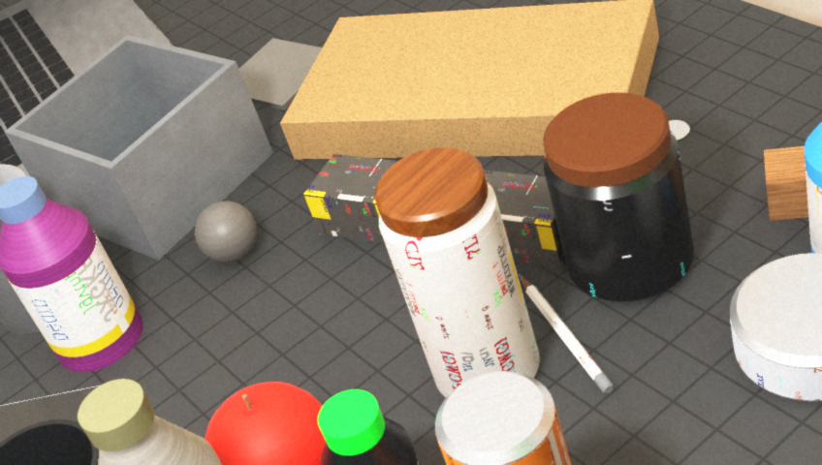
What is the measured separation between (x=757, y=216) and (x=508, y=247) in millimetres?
196

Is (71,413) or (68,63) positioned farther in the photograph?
(68,63)

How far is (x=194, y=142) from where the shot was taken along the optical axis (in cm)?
91.6

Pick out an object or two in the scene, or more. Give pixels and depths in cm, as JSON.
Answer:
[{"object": "jar", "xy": [618, 197], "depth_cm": 70.9}, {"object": "tile", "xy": [278, 72], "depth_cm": 105.9}]

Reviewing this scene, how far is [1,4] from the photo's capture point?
1304 mm

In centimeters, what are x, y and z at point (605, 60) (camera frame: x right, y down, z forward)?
(13.6, -12.1, 89.9)

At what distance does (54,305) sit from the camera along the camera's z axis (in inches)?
31.76

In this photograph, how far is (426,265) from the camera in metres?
0.659

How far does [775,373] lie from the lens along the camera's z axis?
2.208 feet

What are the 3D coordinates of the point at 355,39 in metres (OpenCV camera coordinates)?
(-0.044, -0.152, 1.006)

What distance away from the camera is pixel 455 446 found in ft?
1.788

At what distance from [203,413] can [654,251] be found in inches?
11.49

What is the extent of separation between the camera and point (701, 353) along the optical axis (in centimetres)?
72.5

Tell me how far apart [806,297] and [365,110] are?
36.4cm

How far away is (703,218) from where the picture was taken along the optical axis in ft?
2.648

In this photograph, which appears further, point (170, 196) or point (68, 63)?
point (68, 63)

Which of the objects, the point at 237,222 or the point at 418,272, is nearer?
the point at 418,272

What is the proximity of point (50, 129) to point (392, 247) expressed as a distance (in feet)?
1.321
